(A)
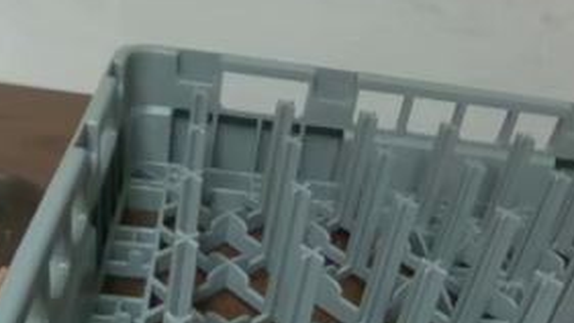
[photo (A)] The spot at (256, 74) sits 429 millimeters from the camera.
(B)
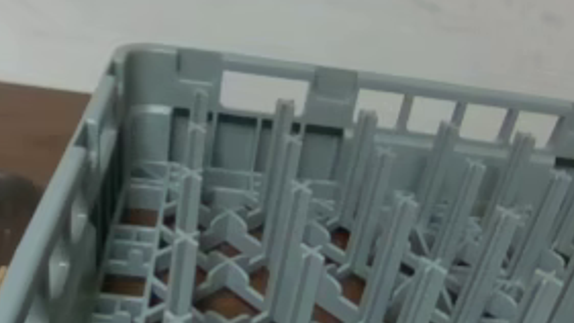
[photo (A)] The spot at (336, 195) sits 452 millimeters from the camera.
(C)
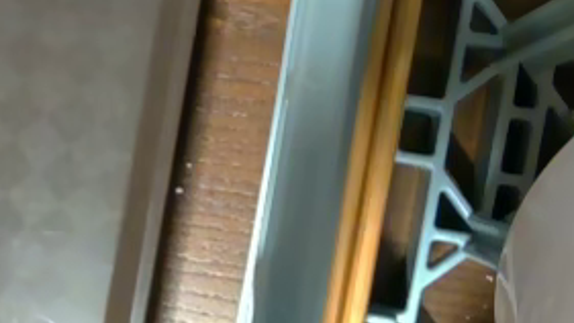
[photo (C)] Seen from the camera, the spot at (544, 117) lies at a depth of 189 millimeters.
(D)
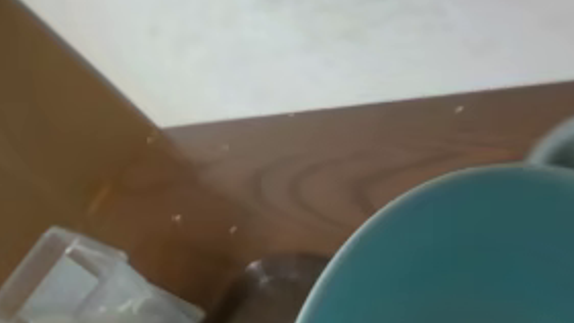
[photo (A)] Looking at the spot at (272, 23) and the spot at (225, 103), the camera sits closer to the spot at (225, 103).
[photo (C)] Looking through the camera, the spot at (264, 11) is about 203 millimeters away.
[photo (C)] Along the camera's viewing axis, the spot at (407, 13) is 178 millimeters out.
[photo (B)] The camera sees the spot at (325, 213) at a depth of 454 millimeters.
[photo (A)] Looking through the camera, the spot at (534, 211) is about 427 millimeters away.
